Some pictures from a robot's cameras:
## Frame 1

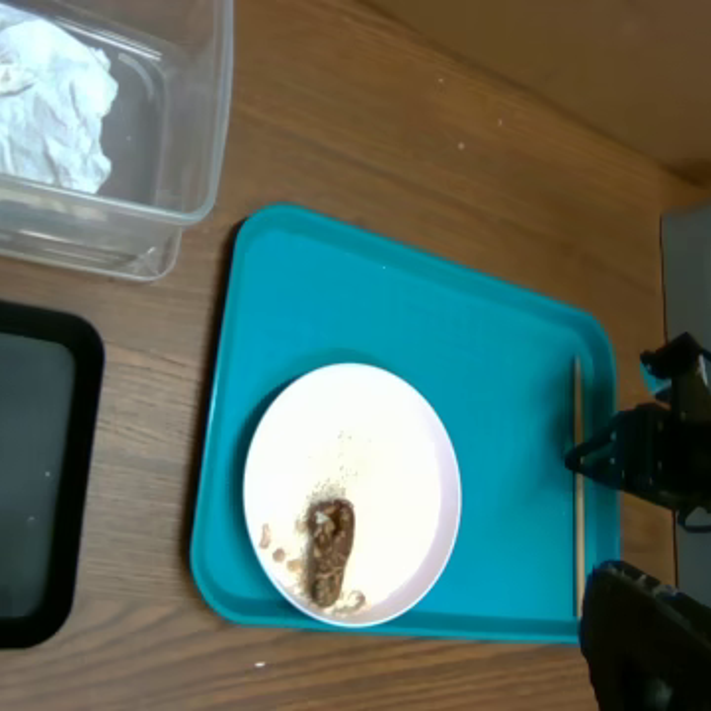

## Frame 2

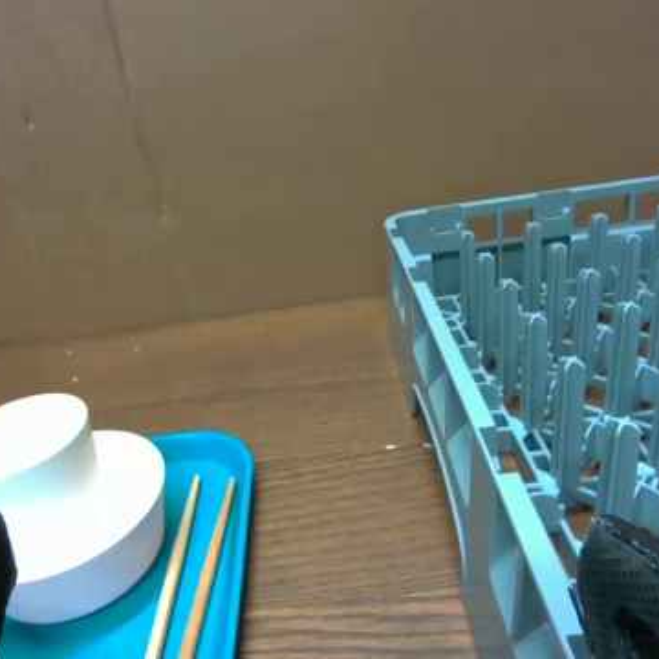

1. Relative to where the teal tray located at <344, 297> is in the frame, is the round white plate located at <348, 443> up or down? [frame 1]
down
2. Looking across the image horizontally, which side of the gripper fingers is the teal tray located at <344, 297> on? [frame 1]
right
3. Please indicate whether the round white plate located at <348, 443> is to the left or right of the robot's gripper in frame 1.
right
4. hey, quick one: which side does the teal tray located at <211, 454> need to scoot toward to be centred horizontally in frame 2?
right
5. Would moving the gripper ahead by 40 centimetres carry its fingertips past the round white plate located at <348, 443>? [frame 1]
yes
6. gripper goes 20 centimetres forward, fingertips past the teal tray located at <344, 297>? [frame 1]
no
